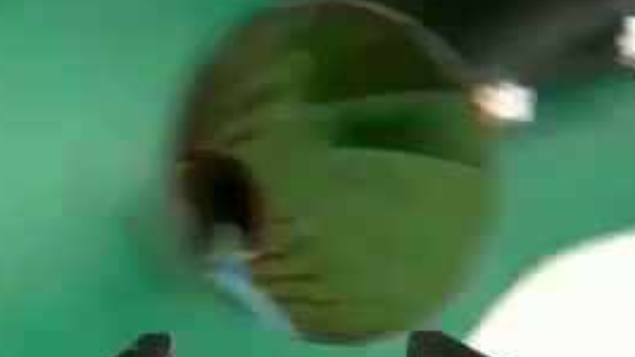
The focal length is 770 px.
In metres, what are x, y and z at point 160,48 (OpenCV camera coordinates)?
(-0.070, -0.057, 0.342)

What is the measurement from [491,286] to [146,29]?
0.210 metres

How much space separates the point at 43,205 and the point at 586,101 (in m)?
0.287

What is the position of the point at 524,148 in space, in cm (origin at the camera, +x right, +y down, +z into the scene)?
(10.4, -1.4, 41.4)

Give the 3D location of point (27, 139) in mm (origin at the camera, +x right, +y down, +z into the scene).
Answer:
(-122, -17, 313)

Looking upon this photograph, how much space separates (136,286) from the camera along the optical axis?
1.067 ft

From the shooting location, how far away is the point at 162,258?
330 mm

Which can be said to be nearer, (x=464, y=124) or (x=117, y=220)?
(x=464, y=124)

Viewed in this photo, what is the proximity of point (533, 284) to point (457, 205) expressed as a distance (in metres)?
0.218

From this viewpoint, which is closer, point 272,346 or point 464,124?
point 464,124

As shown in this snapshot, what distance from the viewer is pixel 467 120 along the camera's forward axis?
0.206 m

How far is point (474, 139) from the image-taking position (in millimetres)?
207

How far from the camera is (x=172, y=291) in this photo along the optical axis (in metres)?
0.331

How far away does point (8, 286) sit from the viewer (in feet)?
0.997

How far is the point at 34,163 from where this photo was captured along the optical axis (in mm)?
313

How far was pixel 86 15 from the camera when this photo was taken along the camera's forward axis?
0.330 meters

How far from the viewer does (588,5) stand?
0.804ft

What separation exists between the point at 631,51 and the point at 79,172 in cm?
21.4

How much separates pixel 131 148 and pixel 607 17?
189 millimetres
